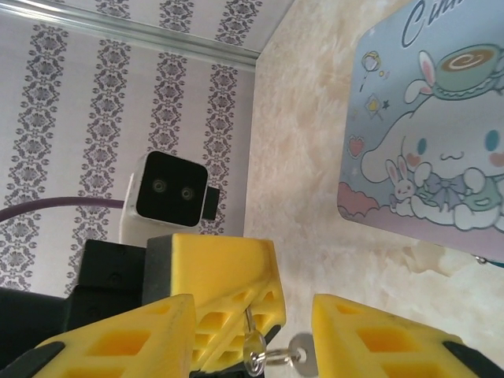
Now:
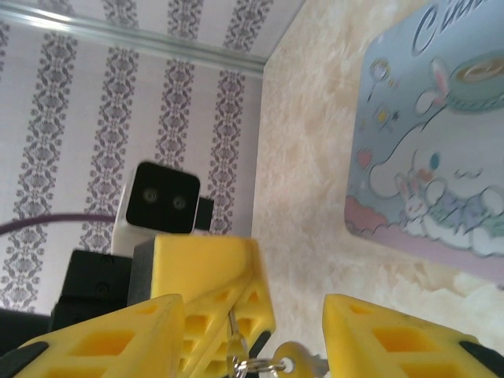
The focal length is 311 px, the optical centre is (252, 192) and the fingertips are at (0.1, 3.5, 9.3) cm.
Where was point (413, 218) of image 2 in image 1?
[402, 200]
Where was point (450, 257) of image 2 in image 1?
[435, 233]
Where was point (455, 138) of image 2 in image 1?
[440, 123]
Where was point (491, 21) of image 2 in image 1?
[473, 15]
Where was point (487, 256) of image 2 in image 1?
[468, 230]
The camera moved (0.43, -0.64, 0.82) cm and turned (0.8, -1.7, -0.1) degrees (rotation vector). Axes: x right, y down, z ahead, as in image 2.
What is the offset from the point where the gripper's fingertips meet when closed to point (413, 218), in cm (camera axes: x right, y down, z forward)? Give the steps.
Same point in image 1: (402, 200)
Lens distortion: small
Without the rotation = (402, 200) rotated by (-0.8, 1.7, 0.1) degrees = (414, 205)
Disparity in y = 205 - 218 = -13 px
Pixels from centre = 205 - 192 = 13 px
Depth = (focal length · move down - pixels from centre · move ahead) / disparity = (311 · (-0.64) - 13 · 0.82) / (-13) = (-199.04 - 10.66) / (-13) = -209.7 / (-13) = 16.1 cm
Right of the camera = (x - centre x) · depth / focal length = (413 - 252) · 16.1 / 311 = 8.3 cm
Down from the camera = (y - centre y) · depth / focal length = (218 - 192) · 16.1 / 311 = 1.3 cm
From the fingertips = (right, down, depth) - fingertips = (8.3, 1.3, 16.1) - (0.1, 3.5, 9.3) = (8.2, -2.2, 6.8) cm
Would the fingertips close on that exact spot? no
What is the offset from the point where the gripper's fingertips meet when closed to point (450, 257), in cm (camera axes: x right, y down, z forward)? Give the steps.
Same point in image 1: (435, 233)
Lens distortion: small
Without the rotation = (435, 233) rotated by (-0.8, 1.7, 0.1) degrees = (448, 239)
Disparity in y = 239 - 257 = -18 px
Pixels from centre = 239 - 192 = 47 px
Depth = (focal length · move down - pixels from centre · move ahead) / disparity = (311 · (-0.64) - 47 · 0.82) / (-18) = (-199.04 - 38.54) / (-18) = -237.58 / (-18) = 13.2 cm
Right of the camera = (x - centre x) · depth / focal length = (450 - 252) · 13.2 / 311 = 8.4 cm
Down from the camera = (y - centre y) · depth / focal length = (257 - 192) · 13.2 / 311 = 2.8 cm
From the fingertips = (right, down, depth) - fingertips = (8.4, 2.8, 13.2) - (0.1, 3.5, 9.3) = (8.3, -0.7, 3.9) cm
Would the fingertips close on that exact spot? no
